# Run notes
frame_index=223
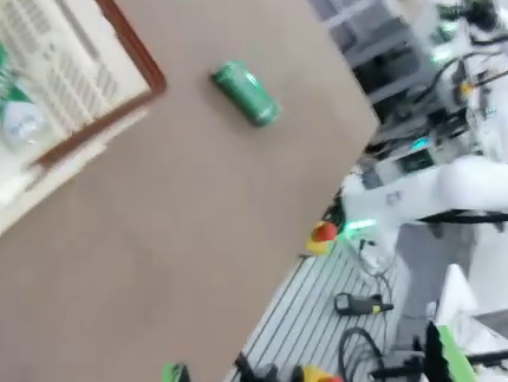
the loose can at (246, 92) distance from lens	68.8 centimeters
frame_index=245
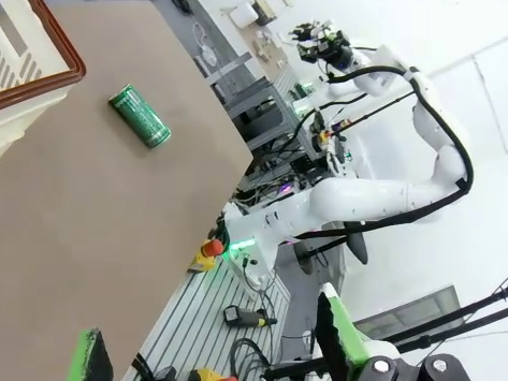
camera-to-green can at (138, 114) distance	71.9 centimeters
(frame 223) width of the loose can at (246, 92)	5.7 centimeters
